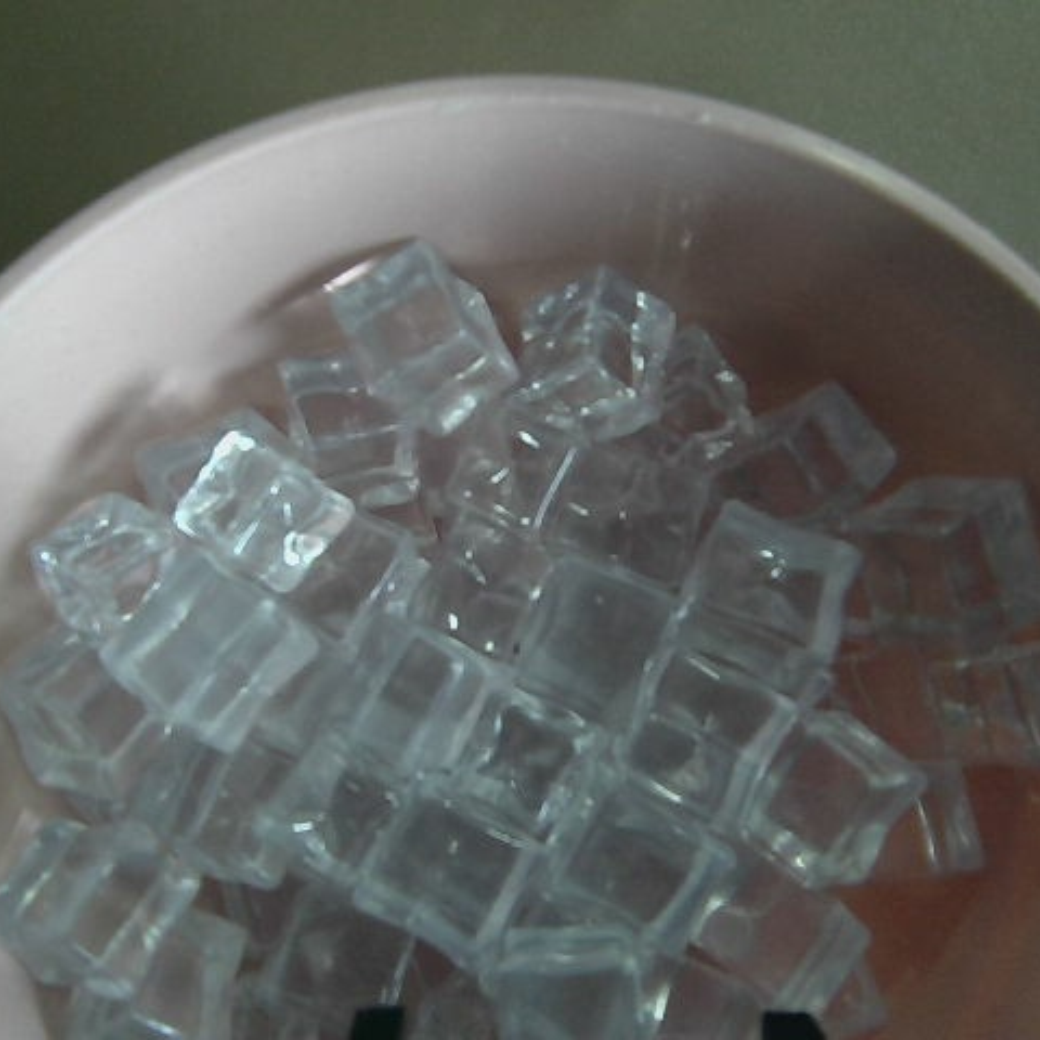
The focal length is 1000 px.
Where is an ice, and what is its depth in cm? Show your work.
Location: (430, 347)
Edge pixels: (383, 258), (465, 421)
Span in pixels = sqrt((465 - 383)^2 + (421 - 258)^2) = 182 px
Physical span: about 3.0 cm
Depth = focal length * physical span / span in pixels = 1000 * 3.0 / 182 = 16.5 cm
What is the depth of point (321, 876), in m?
0.166
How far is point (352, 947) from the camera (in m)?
0.172
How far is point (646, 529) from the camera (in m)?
0.170
